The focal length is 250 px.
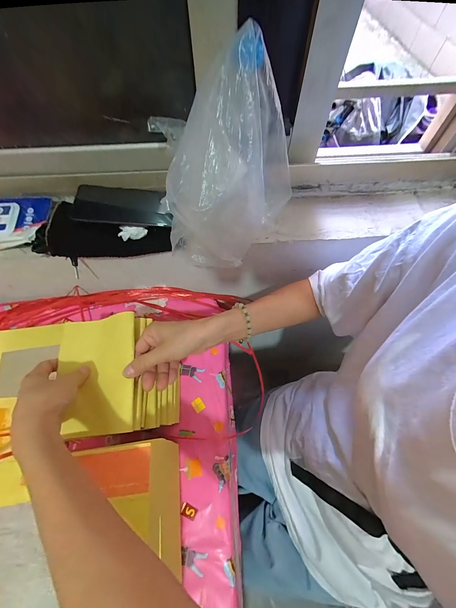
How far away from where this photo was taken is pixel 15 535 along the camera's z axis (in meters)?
0.241

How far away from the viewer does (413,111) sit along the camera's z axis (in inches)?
41.35

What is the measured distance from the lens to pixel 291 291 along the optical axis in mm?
400

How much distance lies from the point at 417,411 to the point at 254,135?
300 mm

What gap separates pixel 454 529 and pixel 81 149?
566 mm

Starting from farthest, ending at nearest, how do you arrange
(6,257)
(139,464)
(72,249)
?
(6,257) > (72,249) > (139,464)

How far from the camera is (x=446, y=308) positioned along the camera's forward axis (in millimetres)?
205

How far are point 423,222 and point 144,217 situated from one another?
0.453m

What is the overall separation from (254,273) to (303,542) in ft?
1.654

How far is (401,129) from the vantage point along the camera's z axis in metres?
1.067

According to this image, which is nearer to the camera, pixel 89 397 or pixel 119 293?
pixel 89 397

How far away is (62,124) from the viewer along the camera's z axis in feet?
2.064

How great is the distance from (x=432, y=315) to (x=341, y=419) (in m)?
0.236

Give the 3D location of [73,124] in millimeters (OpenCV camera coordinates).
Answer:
(-388, -452, 619)

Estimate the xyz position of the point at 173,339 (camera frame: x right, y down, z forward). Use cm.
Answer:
(-7.1, 4.7, 32.1)

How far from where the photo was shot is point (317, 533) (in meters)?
0.437

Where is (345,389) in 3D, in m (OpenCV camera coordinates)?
(0.177, 0.129, 0.371)

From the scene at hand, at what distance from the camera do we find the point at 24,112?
2.053 ft

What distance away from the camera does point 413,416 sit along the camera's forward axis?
0.682ft

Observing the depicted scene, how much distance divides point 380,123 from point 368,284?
45.45 inches

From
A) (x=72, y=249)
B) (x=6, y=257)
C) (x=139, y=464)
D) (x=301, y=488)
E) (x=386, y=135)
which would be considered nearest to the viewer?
(x=139, y=464)

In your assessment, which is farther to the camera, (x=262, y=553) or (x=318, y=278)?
(x=262, y=553)

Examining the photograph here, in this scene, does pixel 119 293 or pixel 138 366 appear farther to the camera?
pixel 119 293
